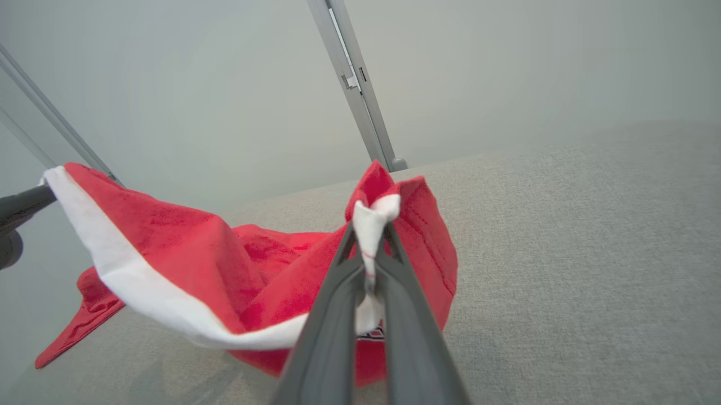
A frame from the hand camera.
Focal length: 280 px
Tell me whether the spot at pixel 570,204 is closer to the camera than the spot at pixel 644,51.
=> Yes.
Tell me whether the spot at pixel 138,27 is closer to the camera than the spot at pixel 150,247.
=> No.
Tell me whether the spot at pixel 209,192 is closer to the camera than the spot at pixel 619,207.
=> No.
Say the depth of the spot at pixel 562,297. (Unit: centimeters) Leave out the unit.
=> 20
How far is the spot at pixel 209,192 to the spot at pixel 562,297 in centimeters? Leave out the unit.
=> 101
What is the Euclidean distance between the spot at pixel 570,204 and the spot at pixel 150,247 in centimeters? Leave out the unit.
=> 35
